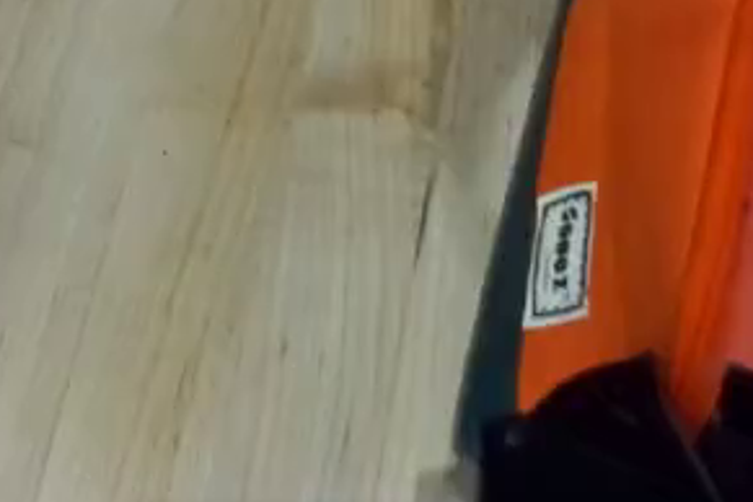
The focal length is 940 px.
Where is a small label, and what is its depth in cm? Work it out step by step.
Location: (557, 285)
Edges: (555, 324), (564, 189)
Size in pixels = sqrt((564 - 555)^2 + (324 - 189)^2) = 135 px
Physical size: about 3.2 cm
Depth = focal length * physical size / size in pixels = 940 * 3.2 / 135 = 22.3 cm
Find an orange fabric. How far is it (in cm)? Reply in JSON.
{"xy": [718, 19], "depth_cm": 19.7}
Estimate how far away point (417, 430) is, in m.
0.268
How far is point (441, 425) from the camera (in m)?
0.268
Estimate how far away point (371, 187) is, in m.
0.293
